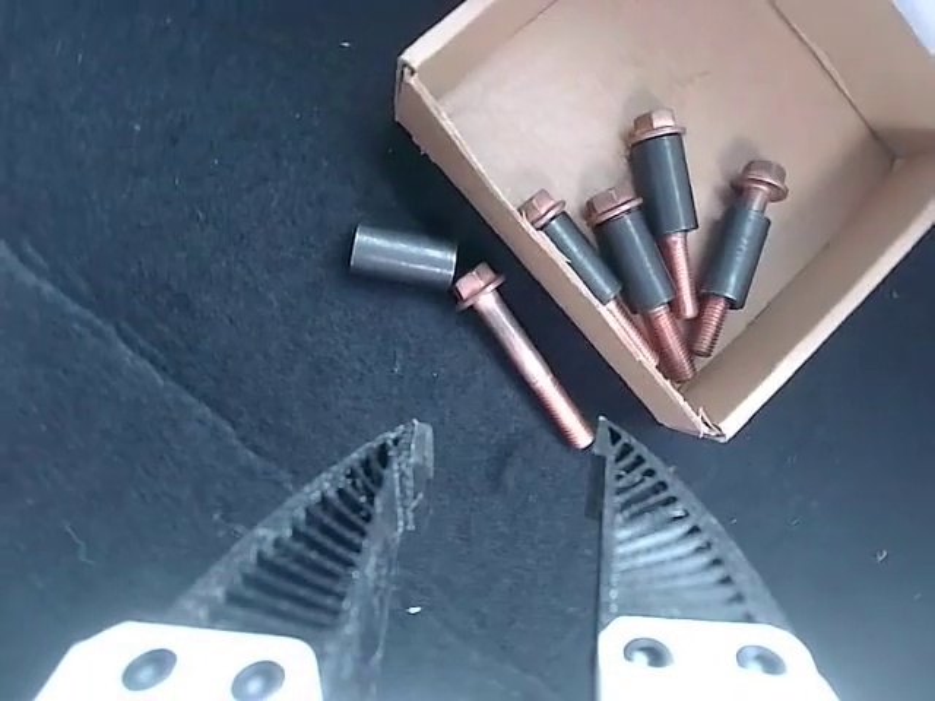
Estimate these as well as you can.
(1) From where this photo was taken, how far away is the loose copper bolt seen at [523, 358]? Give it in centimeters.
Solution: about 23.3 cm
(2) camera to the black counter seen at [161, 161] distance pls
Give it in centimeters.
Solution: about 22.1 cm
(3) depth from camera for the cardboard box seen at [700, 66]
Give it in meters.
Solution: about 0.252 m
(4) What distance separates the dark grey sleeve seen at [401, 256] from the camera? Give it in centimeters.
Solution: about 22.0 cm
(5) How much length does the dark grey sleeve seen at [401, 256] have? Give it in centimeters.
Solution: about 3.5 cm
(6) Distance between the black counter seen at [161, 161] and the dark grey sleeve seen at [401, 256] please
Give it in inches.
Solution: about 3.4 in
